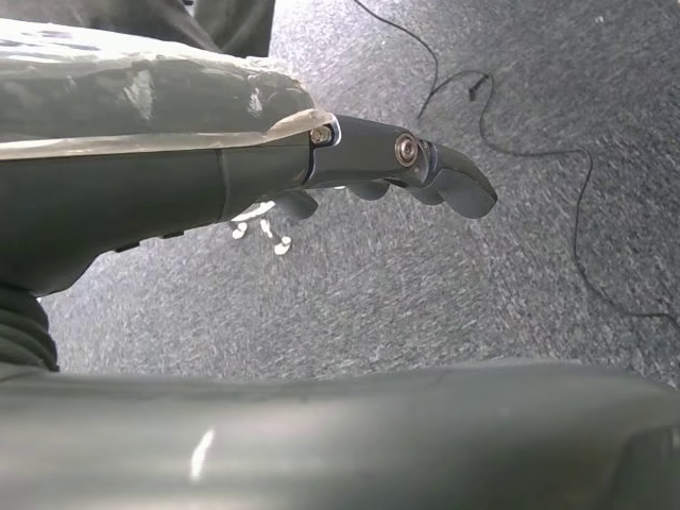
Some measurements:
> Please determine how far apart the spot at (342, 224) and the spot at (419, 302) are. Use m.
0.238 meters
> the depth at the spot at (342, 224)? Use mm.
892 millimeters
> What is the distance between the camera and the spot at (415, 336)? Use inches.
28.3 inches
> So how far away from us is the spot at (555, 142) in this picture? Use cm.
70.2 centimeters
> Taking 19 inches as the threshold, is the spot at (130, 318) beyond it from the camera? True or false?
True
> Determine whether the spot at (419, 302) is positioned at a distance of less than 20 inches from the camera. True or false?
False
